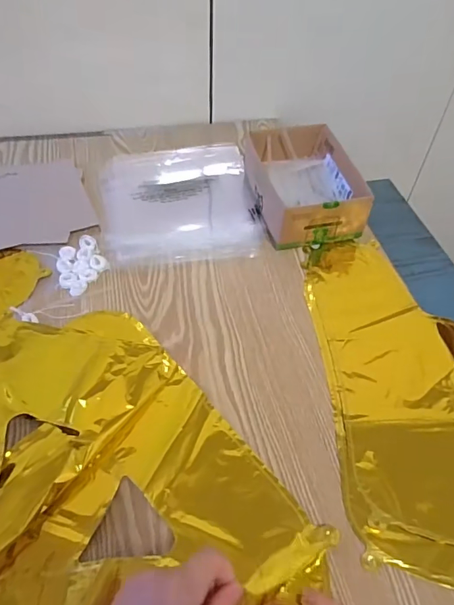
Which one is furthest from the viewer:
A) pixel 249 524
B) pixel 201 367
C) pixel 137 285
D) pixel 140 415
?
pixel 137 285

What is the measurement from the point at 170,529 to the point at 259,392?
0.16 metres

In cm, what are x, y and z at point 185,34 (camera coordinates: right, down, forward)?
(-6.6, -42.2, 72.6)

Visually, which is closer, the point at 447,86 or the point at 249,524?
the point at 249,524

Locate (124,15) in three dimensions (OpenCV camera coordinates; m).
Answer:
(-0.155, -0.430, 0.690)

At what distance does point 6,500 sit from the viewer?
373mm

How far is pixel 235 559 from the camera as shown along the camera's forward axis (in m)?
0.37

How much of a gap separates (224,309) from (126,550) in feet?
0.90

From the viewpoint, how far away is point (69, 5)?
0.67 m

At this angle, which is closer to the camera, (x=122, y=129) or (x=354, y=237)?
(x=354, y=237)

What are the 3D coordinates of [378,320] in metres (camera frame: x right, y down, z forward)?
(0.177, 0.022, 0.535)

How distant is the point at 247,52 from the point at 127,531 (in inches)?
28.40

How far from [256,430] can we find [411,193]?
0.80m

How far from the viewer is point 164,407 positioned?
17.80 inches

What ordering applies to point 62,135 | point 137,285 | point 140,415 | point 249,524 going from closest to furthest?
point 249,524, point 140,415, point 137,285, point 62,135

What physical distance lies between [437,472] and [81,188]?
58.2cm

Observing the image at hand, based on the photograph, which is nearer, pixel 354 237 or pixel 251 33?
pixel 354 237

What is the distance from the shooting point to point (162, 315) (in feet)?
1.76

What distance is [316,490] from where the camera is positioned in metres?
0.41

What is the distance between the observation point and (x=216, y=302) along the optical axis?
553 millimetres

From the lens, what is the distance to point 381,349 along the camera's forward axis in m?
0.51

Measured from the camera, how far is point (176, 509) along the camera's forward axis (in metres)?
0.39

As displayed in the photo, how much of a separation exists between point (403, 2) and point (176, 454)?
0.78 m
